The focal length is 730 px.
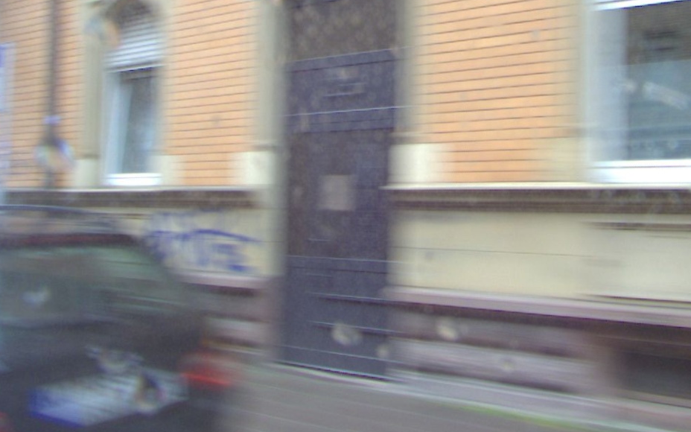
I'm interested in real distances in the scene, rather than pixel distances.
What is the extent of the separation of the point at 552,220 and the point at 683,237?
2.94ft

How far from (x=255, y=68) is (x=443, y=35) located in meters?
2.00

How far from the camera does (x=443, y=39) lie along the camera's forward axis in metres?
5.70

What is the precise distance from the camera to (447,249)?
18.6ft

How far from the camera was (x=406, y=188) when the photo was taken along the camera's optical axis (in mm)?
5716

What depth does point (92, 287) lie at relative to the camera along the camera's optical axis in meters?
3.83

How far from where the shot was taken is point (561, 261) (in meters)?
5.10

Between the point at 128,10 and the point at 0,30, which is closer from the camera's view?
the point at 128,10

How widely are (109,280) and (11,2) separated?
6.56 meters

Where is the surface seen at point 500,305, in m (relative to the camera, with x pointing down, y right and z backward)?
(0.62, 1.13, -5.23)

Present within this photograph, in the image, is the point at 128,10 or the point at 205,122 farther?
the point at 128,10

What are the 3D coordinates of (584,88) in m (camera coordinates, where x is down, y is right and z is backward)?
(-0.87, 1.70, -5.05)

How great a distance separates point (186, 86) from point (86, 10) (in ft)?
6.37

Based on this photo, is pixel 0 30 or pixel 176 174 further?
pixel 0 30

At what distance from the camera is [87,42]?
8.43 metres

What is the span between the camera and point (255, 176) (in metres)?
6.86

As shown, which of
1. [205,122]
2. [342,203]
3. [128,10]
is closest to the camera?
[342,203]

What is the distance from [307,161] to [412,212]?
1.66 meters

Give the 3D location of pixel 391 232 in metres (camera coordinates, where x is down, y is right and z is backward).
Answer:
(0.14, 0.39, -6.21)

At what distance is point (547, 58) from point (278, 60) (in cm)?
272

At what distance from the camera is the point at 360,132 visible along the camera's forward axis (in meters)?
6.45

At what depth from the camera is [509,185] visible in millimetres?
5278

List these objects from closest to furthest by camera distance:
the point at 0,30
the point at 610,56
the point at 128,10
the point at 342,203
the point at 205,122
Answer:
the point at 610,56 → the point at 342,203 → the point at 205,122 → the point at 128,10 → the point at 0,30
